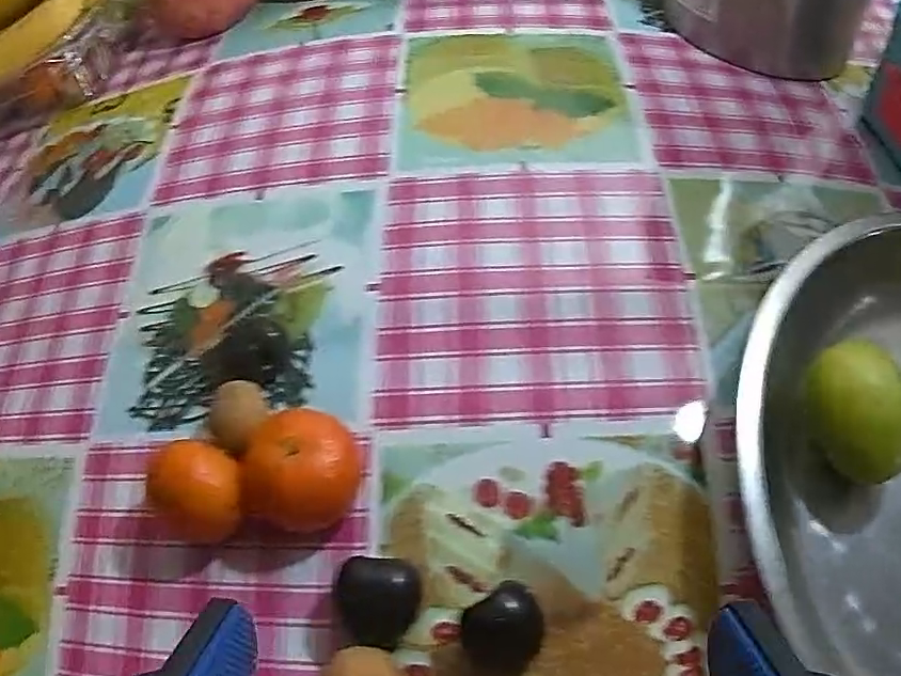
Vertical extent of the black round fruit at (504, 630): 20 millimetres
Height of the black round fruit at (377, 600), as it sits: 21 millimetres
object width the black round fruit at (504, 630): 26 millimetres
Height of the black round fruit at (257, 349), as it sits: 18 millimetres
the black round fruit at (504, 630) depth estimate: 185 millimetres
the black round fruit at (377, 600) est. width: 26 millimetres
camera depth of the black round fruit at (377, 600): 189 millimetres
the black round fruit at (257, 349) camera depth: 228 millimetres
